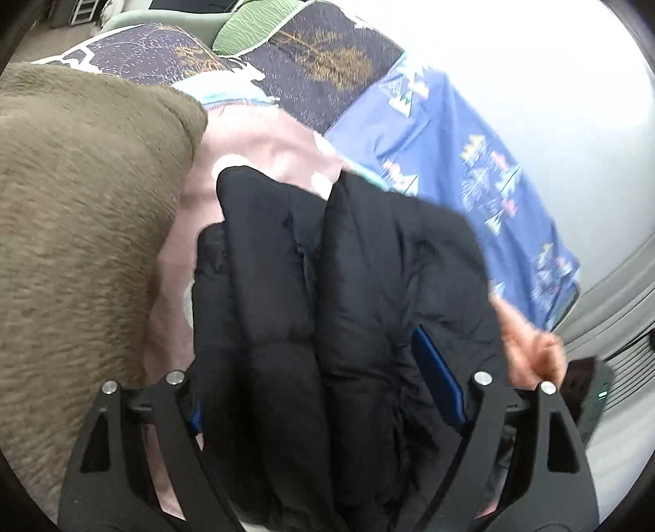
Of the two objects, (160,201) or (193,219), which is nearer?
(160,201)

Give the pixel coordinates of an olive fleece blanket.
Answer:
(82,225)

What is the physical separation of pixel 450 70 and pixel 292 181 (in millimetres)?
869

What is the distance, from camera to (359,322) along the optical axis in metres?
0.132

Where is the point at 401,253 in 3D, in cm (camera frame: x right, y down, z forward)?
(5.2, -0.5, 17.6)

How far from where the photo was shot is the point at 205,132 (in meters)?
0.258

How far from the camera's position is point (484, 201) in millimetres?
782

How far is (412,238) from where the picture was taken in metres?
0.186

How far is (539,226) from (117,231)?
1.223 m

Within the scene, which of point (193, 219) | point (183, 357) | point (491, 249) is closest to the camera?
point (183, 357)

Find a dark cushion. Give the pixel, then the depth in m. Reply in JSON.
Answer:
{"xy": [328, 53], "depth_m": 0.665}

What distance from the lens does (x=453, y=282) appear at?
0.181 m

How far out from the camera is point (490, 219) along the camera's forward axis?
79.8 centimetres

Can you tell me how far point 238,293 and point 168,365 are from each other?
88mm

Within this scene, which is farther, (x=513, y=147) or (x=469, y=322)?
(x=513, y=147)

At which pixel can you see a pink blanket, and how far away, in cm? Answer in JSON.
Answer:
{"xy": [254, 143], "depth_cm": 32.0}

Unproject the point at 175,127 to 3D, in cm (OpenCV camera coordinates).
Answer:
(-12.6, -10.9, 15.7)

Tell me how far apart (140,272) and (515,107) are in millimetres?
1216

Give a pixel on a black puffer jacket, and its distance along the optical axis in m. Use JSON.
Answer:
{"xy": [328, 287], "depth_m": 0.142}

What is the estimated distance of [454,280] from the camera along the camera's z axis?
0.182 meters

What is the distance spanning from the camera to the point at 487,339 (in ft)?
0.547
